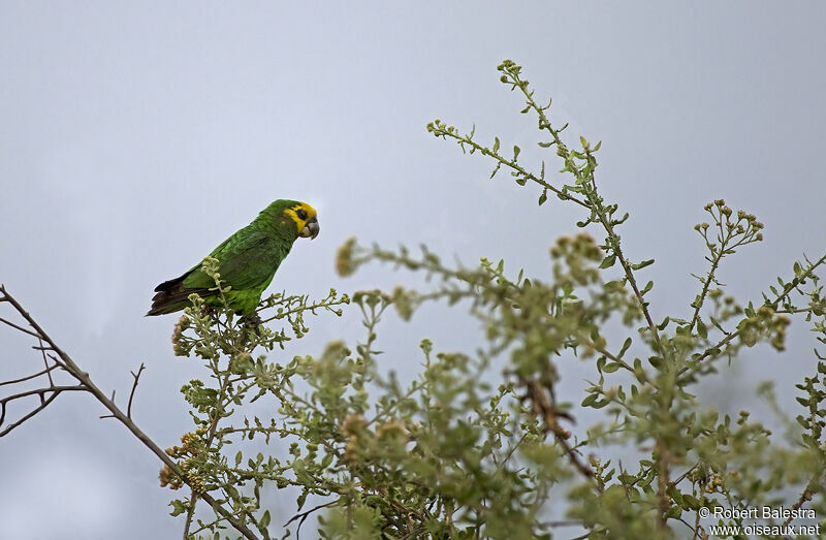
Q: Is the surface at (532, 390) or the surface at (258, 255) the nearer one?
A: The surface at (532, 390).
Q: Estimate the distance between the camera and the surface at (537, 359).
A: 0.715m.
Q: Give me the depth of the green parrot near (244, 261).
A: 1.446m.
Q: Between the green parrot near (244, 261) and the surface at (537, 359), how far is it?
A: 0.786m.
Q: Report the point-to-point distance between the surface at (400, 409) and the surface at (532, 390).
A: 0.113m.
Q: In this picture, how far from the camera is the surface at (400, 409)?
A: 0.807m.
